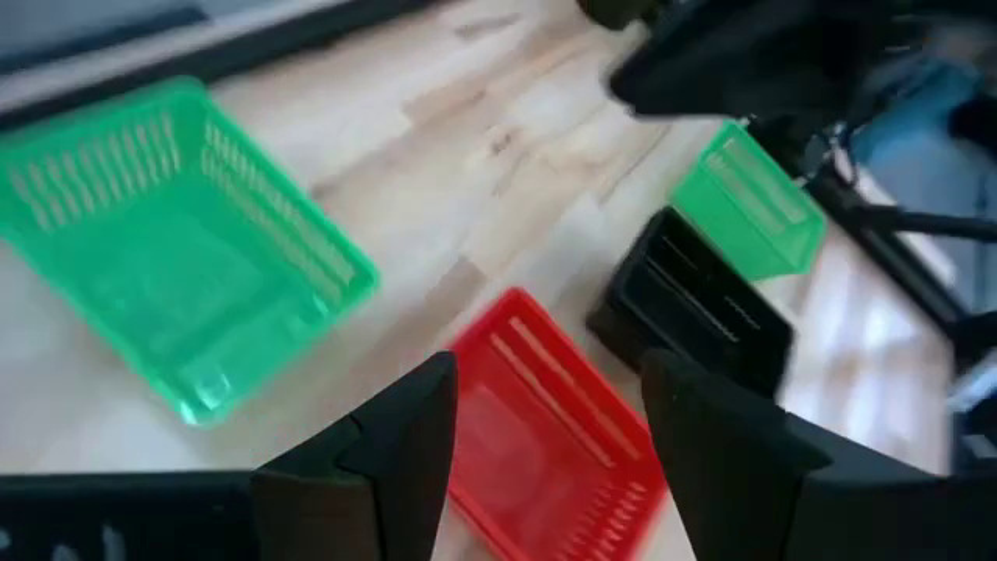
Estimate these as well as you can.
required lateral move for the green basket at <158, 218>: left
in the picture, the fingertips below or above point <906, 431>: above
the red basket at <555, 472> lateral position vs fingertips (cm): right by 2.4
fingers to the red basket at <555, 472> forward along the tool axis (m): 0.174
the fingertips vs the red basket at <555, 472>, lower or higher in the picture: higher
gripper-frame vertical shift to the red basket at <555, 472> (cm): down by 17.4
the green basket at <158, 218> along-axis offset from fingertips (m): 0.188
